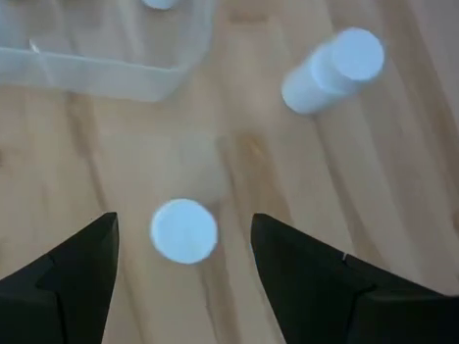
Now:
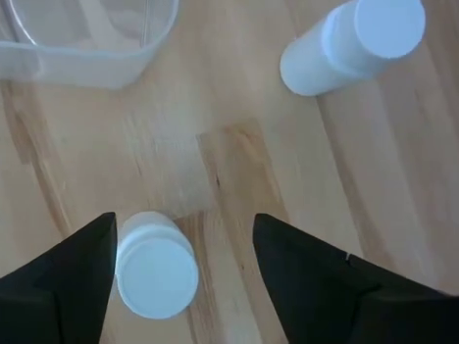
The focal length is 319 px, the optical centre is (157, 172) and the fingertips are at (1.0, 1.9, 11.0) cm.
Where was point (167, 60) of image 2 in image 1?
[195, 82]
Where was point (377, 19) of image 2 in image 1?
[350, 53]
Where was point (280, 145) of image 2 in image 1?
[282, 152]
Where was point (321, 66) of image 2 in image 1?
[312, 88]
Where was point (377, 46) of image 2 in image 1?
[351, 72]
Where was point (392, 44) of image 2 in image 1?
[360, 70]
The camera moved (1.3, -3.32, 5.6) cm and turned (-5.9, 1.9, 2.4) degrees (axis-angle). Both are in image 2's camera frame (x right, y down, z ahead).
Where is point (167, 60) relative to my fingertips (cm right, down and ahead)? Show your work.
Match in image 1: (195, 82)
Lens distortion: small
Corrected for the turn = (195, 82) rotated by (5.9, -1.9, -2.4) degrees = (181, 44)
Disparity in y = 44 - 60 = -16 px
Pixels from centre = 44 - 172 = -128 px
Depth = (focal length × move down - pixels from centre × move ahead) / disparity = (319 × (-3.32) - (-128) × 5.6) / (-16) = (-1059.08 - (-716.8)) / (-16) = -342.28 / (-16) = 21.4 cm
Right of the camera = (x - centre x) × depth / focal length = (167 - 157) × 21.4 / 319 = 0.7 cm
Down from the camera = (y - centre y) × depth / focal length = (60 - 172) × 21.4 / 319 = -7.5 cm
From the fingertips = (right, down, depth) - fingertips = (0.7, -7.5, 21.4) - (1.0, 1.9, 11.0) = (-0.3, -9.4, 10.4) cm
Between the fingers? no
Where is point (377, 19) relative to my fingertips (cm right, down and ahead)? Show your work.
Match in image 1: (350, 53)
Lens distortion: small
Corrected for the turn = (350, 53) rotated by (5.9, -1.9, -2.4) degrees = (338, 9)
Disparity in x = 338 - 377 = -39 px
Pixels from centre = 338 - 157 = 181 px
Depth = (focal length × move right - pixels from centre × move ahead) / disparity = (319 × 1.3 - 181 × 5.6) / (-39) = (414.7 - 1013.6) / (-39) = -598.9 / (-39) = 15.4 cm
Right of the camera ≈ 10.8 cm
Down from the camera ≈ -7.5 cm
From the fingertips = (right, down, depth) - fingertips = (10.8, -7.5, 15.4) - (1.0, 1.9, 11.0) = (9.8, -9.4, 4.4) cm
Between the fingers? no
